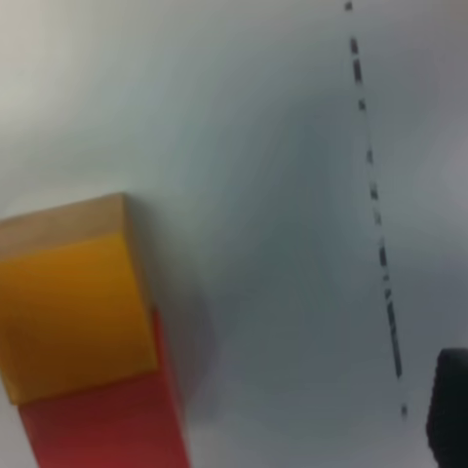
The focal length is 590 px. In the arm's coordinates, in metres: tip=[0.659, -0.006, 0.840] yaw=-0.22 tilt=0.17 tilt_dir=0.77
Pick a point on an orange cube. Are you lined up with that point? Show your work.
Orange cube: pixel (57, 283)
Spot straight below the gripper: (155, 306)
Offset right in the picture ≈ -0.026 m
Offset up in the picture ≈ 0.010 m
Picture right, in the arm's axes = (cos(yaw), sin(yaw)) = (cos(-0.22), sin(-0.22)) = (0.976, -0.218)
Picture up, in the arm's axes = (-sin(yaw), cos(yaw)) = (0.218, 0.976)
Move = offset right × picture right + offset up × picture up = -0.026 × (0.976, -0.218) + 0.010 × (0.218, 0.976) = (-0.023, 0.015) m
New position = tip + move = (0.659, -0.006) + (-0.023, 0.015) = (0.636, 0.009) m
Length of the move = √((-0.023)² + 0.015²) = 0.027 m
Lined up (within 0.02 m)? 0.027 ≥ 0.02, so no
